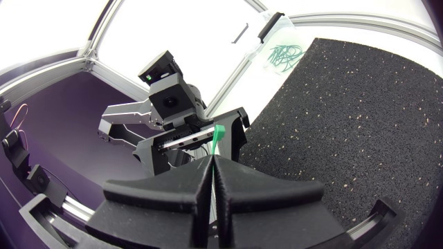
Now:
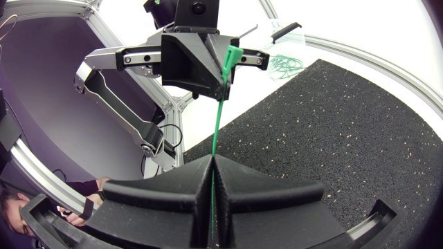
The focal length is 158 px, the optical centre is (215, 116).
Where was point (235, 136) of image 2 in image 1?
[254, 141]
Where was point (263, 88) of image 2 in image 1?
[271, 85]
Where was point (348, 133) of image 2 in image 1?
[357, 113]
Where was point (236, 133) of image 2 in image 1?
[254, 138]
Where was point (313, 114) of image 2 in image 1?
[320, 102]
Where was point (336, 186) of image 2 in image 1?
[351, 174]
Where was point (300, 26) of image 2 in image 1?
[283, 14]
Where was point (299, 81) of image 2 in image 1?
[301, 69]
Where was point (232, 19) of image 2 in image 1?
[223, 24]
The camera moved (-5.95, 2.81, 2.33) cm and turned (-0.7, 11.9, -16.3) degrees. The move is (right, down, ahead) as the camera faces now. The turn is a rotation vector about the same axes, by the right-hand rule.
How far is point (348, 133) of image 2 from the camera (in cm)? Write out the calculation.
Match in image 1: (357, 113)
Lens distortion: too large to triangulate
Estimated depth ~ 24.0 cm
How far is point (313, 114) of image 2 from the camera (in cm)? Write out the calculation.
Match in image 1: (320, 102)
Lens distortion: too large to triangulate
Estimated depth ~ 33.0 cm
